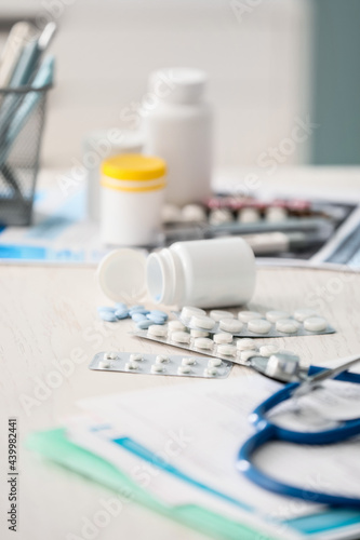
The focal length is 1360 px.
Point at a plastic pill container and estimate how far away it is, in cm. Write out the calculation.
Pixel: (184, 277)
Edge pixels: (97, 275), (255, 278)
Size in pixels = sqrt((255 - 97)**2 + (278 - 275)**2) = 158 px
Actual size ~ 9.5 cm
Distance from the camera = focal length * actual size / size in pixels = 1360 * 9.5 / 158 = 81.8 cm
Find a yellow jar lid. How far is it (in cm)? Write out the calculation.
Pixel: (134, 167)
Edge pixels: (102, 166), (165, 167)
Size in pixels = sqrt((165 - 102)**2 + (167 - 166)**2) = 63 px
Actual size ~ 4.4 cm
Distance from the camera = focal length * actual size / size in pixels = 1360 * 4.4 / 63 = 95.0 cm
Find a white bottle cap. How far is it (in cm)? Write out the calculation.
Pixel: (177, 84)
Edge pixels: (149, 84), (204, 84)
Size in pixels = 204 - 149 = 55 px
Actual size ~ 4.1 cm
Distance from the camera = focal length * actual size / size in pixels = 1360 * 4.1 / 55 = 101.4 cm
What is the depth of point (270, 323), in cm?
80.1
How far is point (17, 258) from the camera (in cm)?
92.0
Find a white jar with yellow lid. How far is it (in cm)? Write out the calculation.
Pixel: (132, 199)
Edge pixels: (127, 245), (137, 154)
Size in pixels = sqrt((137 - 127)**2 + (245 - 154)**2) = 92 px
Actual size ~ 6.4 cm
Distance from the camera = focal length * actual size / size in pixels = 1360 * 6.4 / 92 = 94.6 cm
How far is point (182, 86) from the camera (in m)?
1.007
